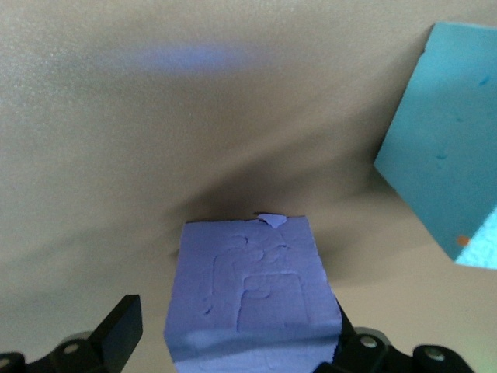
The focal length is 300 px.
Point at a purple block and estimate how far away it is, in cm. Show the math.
Location: (254, 306)
Endpoints: (172, 293), (332, 293)
Size in pixels = 332 - 172 = 160 px
Real size ≈ 6.0 cm
Distance = focal length × real size / size in pixels = 300 × 6.0 / 160 = 11.2 cm
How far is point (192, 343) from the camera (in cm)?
10.3
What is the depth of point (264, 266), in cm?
12.5
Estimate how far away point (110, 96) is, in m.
0.116
